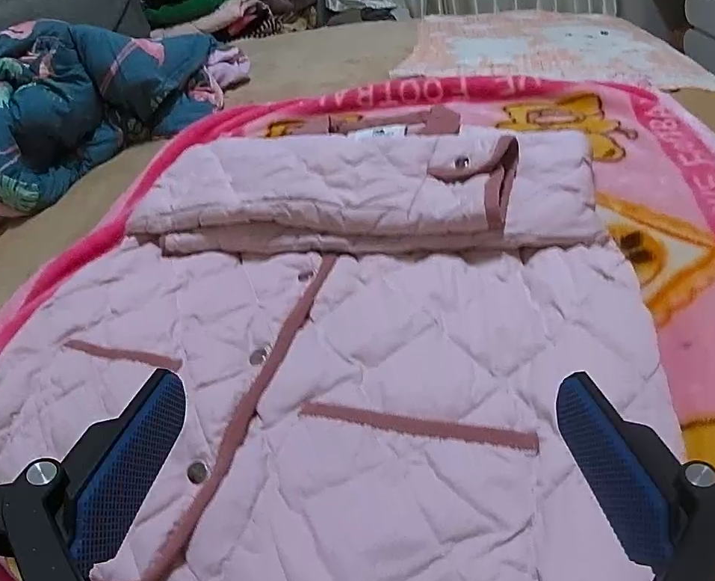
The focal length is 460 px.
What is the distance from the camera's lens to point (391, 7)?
7.658ft

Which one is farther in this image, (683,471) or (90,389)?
(90,389)

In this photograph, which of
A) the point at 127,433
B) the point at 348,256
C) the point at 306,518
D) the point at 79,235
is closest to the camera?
the point at 127,433

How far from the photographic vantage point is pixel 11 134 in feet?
2.381

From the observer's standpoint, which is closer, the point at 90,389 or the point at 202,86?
the point at 90,389

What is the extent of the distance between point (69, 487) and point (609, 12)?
3142 mm

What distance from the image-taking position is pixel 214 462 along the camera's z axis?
10.31 inches

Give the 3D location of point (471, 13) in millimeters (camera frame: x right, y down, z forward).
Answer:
(690, -1677, 2366)

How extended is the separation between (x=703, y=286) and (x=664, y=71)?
0.746 metres

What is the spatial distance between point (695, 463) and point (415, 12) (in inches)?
113.33

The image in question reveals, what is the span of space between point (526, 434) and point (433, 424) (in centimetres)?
5.4

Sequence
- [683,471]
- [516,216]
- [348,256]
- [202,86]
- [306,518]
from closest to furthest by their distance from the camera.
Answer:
1. [683,471]
2. [306,518]
3. [516,216]
4. [348,256]
5. [202,86]

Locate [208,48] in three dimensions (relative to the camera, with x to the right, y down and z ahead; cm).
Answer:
(-40.2, -62.7, 104.5)

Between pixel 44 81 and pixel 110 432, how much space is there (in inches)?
42.33

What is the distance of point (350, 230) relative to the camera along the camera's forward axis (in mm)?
405

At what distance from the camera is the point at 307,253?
1.398ft

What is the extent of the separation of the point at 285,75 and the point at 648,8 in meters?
2.534

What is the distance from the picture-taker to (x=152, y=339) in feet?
1.150

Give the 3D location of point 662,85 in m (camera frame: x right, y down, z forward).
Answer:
(0.607, -0.393, 0.696)

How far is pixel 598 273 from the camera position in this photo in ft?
1.079

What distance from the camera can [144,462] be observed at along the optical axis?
3.54 inches

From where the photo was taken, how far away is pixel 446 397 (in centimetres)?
27.1

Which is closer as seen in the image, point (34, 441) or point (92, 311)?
point (34, 441)
